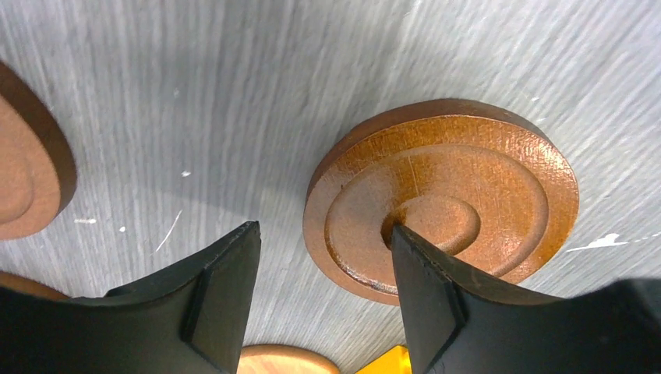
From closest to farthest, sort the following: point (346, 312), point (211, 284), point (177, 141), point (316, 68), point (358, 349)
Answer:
point (211, 284), point (316, 68), point (177, 141), point (346, 312), point (358, 349)

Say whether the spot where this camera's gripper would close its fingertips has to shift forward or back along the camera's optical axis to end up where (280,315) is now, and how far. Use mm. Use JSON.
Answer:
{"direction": "forward", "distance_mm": 60}

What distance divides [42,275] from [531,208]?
0.263 metres

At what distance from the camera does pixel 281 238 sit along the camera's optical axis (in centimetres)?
16.4

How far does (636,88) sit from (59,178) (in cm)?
21.2

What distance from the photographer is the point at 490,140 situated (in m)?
0.112

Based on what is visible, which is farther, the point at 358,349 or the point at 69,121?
the point at 358,349

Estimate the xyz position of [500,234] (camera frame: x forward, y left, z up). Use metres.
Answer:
(0.142, -0.072, -0.019)

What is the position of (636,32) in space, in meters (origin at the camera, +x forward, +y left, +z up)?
(0.097, -0.089, 0.046)

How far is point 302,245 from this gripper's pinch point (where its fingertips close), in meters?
0.022

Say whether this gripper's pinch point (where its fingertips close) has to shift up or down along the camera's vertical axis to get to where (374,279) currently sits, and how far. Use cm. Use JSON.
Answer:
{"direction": "down", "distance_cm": 2.6}

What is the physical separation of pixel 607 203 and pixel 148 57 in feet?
0.606

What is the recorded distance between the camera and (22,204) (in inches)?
5.76

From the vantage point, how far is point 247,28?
0.103m

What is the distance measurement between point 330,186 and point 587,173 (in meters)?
0.100

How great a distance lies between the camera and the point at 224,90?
0.117 meters

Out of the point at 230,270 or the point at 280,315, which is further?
the point at 280,315

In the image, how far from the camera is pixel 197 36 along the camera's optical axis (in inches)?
4.16

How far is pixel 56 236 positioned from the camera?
0.174 metres

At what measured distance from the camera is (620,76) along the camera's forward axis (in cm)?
10.6

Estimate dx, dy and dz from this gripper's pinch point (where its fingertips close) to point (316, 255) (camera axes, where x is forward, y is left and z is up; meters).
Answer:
(0.006, 0.004, -0.013)

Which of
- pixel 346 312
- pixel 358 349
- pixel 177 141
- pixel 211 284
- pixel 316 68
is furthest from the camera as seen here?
pixel 358 349

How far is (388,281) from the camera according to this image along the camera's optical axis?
16.5 centimetres

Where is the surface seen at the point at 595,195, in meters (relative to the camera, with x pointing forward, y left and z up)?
(0.136, -0.108, -0.002)

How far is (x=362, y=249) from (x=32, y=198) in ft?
0.475

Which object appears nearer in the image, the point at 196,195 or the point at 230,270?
the point at 230,270

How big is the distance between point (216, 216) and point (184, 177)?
0.079 ft
